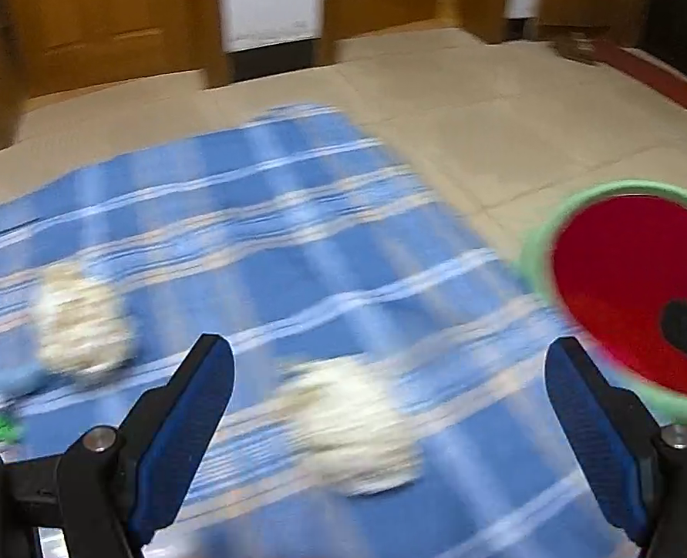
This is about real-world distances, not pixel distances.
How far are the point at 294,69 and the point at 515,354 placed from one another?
1.683 meters

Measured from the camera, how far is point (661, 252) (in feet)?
1.257

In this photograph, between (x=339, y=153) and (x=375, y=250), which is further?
(x=339, y=153)

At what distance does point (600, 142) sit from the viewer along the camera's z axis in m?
1.398

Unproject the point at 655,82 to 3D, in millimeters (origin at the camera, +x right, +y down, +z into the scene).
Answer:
(1524, -926, 1806)

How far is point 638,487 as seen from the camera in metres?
0.063

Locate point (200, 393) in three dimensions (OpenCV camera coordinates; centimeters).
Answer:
(-3.2, 2.6, 10.0)

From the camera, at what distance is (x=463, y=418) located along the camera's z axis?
0.728 feet

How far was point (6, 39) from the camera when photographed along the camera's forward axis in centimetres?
135.4

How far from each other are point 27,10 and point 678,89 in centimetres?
297.0

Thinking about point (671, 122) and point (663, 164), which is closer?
point (663, 164)

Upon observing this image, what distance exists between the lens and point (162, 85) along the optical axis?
5.291ft

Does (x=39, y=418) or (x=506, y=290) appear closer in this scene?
(x=39, y=418)

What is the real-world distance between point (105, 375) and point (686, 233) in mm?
475

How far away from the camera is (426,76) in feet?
5.479

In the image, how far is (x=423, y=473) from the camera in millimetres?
204

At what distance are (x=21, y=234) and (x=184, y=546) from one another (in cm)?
25.8

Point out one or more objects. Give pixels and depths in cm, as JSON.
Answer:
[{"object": "white paper wad", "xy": [355, 423], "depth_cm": 19.2}, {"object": "blue plaid cloth", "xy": [247, 214], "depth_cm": 32.1}]
